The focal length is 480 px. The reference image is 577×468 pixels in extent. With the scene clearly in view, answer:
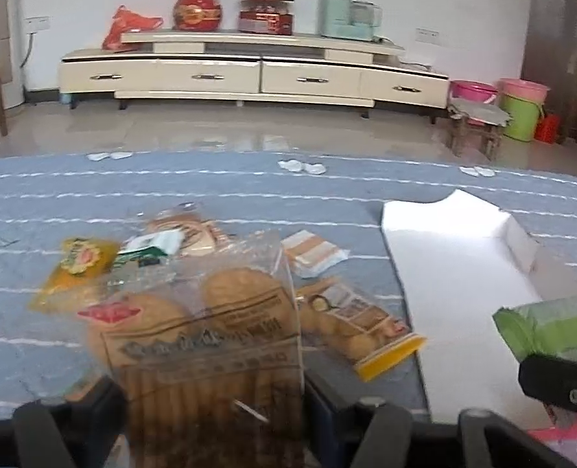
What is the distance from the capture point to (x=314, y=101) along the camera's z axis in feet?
9.335

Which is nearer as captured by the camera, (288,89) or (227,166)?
(227,166)

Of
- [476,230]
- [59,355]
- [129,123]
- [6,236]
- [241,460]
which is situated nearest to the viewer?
[241,460]

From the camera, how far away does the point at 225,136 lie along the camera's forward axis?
8.008 feet

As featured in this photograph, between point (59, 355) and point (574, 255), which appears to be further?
point (574, 255)

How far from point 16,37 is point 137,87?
897 millimetres

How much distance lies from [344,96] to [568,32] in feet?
6.676

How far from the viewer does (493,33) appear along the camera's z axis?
2965mm

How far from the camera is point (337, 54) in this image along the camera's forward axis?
2766mm

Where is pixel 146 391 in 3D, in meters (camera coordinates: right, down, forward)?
(-0.037, 0.041, 0.119)

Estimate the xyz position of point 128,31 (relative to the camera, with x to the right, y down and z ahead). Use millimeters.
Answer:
(-907, -1225, 2603)

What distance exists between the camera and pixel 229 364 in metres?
0.122

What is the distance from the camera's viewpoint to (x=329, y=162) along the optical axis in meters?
0.744

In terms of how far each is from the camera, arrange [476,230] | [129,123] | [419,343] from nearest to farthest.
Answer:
[419,343]
[476,230]
[129,123]

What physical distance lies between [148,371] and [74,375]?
0.830ft

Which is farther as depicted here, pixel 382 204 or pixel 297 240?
pixel 382 204

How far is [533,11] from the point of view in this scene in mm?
3004

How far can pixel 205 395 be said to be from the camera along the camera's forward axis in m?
0.120

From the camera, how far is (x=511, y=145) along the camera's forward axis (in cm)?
284.3

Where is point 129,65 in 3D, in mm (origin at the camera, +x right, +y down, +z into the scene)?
(-902, -1008, 2624)

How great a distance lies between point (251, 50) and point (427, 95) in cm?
111.4

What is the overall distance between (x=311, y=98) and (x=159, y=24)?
1036mm

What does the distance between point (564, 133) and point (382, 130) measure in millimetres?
1573
